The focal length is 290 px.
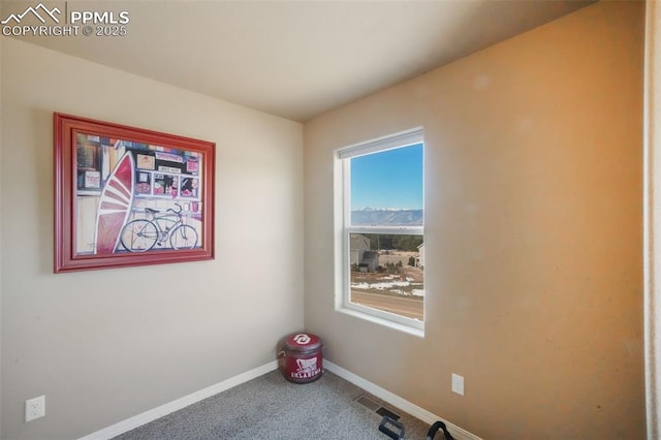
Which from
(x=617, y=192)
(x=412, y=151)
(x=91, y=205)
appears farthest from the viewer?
(x=412, y=151)

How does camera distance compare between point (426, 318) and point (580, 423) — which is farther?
point (426, 318)

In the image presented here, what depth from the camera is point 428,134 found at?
2033 millimetres

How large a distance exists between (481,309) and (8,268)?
2744 millimetres

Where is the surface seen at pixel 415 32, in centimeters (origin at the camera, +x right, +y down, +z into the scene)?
(47, -104, 159)

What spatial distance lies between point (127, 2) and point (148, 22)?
0.13 m

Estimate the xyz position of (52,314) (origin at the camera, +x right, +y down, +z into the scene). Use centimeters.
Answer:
(-167, 57, 172)

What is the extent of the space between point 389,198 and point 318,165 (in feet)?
2.77

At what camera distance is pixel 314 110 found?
2.69 metres

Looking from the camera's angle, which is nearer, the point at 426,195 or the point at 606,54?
the point at 606,54

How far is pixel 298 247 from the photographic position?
2.99 metres

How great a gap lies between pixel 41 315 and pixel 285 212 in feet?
6.07

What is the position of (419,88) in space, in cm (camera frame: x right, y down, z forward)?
(65, -96, 208)

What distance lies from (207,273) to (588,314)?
8.14 feet

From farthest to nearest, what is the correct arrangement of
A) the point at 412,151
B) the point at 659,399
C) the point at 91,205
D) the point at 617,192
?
the point at 412,151, the point at 91,205, the point at 617,192, the point at 659,399

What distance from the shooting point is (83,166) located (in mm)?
1791

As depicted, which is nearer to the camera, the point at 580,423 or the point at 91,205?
the point at 580,423

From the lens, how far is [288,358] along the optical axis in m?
2.55

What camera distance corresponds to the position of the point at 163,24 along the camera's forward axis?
1515 mm

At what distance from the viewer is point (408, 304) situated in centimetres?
229

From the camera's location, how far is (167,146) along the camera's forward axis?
6.95 ft

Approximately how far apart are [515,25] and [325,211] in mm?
1894

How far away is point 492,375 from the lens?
1.72m
